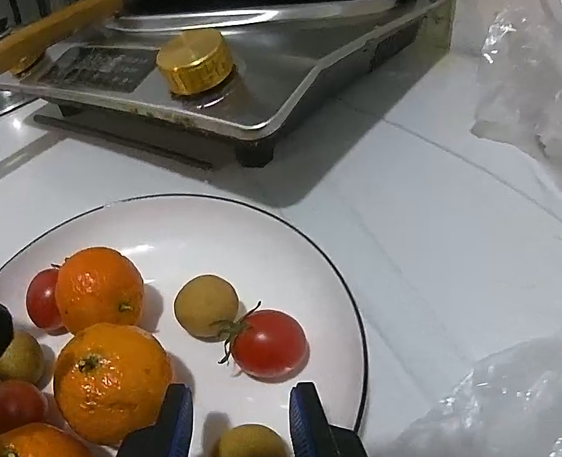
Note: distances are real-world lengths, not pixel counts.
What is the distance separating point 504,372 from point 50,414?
18.1cm

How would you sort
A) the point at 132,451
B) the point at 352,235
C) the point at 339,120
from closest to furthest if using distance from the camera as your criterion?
1. the point at 132,451
2. the point at 352,235
3. the point at 339,120

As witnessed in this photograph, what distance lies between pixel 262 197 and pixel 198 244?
6.7 cm

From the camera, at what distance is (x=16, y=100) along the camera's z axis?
43.5cm

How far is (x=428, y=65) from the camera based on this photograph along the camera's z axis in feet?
1.429

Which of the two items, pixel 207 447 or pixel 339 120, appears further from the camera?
pixel 339 120

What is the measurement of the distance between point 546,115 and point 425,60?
213 mm

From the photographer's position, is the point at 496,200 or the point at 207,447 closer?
the point at 207,447

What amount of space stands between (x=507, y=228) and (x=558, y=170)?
0.372 feet

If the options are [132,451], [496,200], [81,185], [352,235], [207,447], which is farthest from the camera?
[81,185]

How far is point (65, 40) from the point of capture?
302mm

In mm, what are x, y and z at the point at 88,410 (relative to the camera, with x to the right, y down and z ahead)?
(-61, 57, 112)

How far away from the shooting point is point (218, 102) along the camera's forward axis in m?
0.206

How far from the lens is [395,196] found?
0.825ft

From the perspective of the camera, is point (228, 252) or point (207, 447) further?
point (228, 252)

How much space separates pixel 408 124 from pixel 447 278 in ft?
0.539

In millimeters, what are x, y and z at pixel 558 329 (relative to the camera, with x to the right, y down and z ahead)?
(145, 46, 176)

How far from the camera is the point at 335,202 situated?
0.248 meters

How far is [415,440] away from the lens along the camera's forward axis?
0.416 feet

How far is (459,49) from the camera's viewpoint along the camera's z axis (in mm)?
494

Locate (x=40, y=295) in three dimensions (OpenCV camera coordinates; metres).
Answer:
(-0.106, 0.027, 0.160)

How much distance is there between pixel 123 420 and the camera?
0.114m

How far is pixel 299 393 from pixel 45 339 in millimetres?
131
